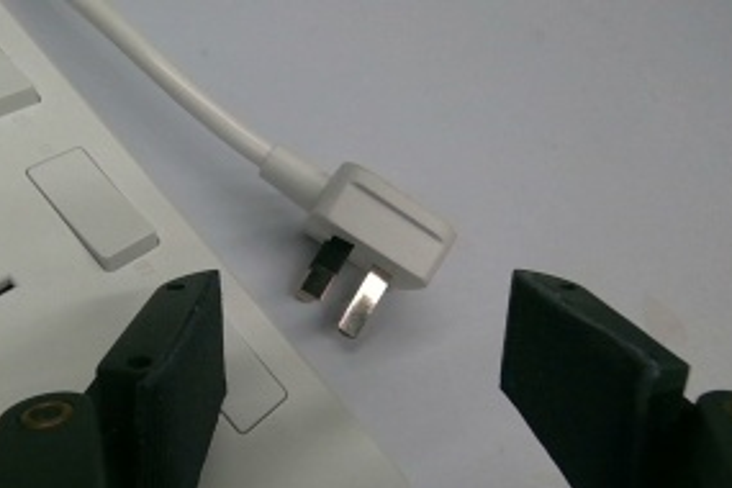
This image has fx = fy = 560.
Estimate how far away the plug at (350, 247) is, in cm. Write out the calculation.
Physical size ≈ 3.4 cm
Edge pixels: (308, 219), (412, 290)
Size in pixels = √((412 − 308)² + (290 − 219)²) = 126 px
Depth = focal length × physical size ÷ size in pixels = 560 × 3.4 ÷ 126 = 15.1 cm
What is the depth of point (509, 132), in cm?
22.2
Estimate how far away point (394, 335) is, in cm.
16.6
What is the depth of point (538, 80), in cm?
24.3
